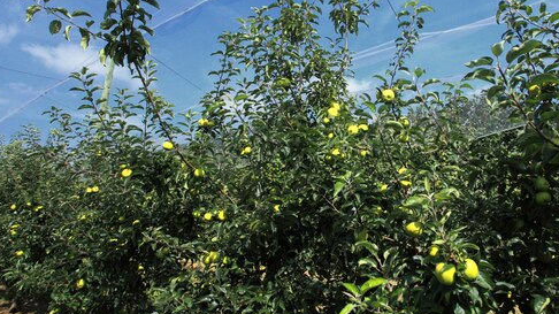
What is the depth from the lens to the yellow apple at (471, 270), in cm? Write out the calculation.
Edges: (471, 258), (471, 280)
Real span across the view: about 8.1 cm
Apparent span = 280 - 258 = 22 px
Focal length: about 390 px
Distance from the camera = focal length * real span / apparent span = 390 * 8.1 / 22 = 143.6 cm
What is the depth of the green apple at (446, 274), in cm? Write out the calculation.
Edges: (445, 262), (445, 285)
Real span across the view: about 8.3 cm
Apparent span = 285 - 262 = 23 px
Distance from the camera = focal length * real span / apparent span = 390 * 8.3 / 23 = 140.7 cm
